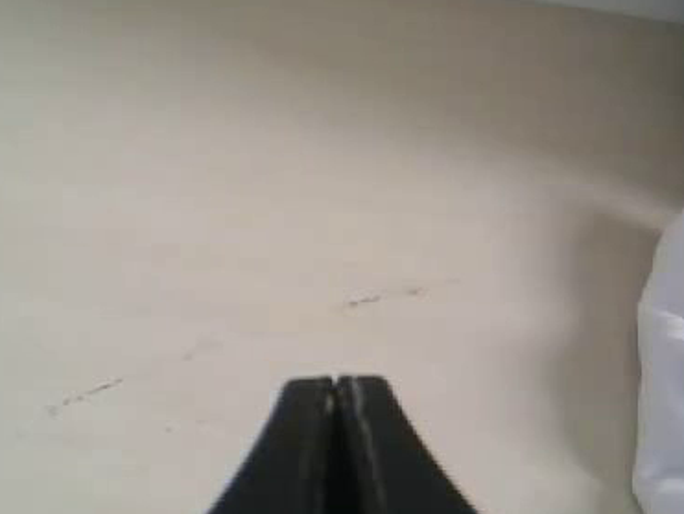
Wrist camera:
Of point [659, 245] and point [52, 459], the more distant from the viewpoint is point [659, 245].
The camera sees point [218, 266] at a depth of 395 millimeters.
Point [58, 43] is more remote from the camera than point [129, 164] by 86 millimeters.
The estimated depth of point [32, 122] from the camera is 462 millimeters.
The camera's distance to point [389, 155] comes out to 482 millimeters.
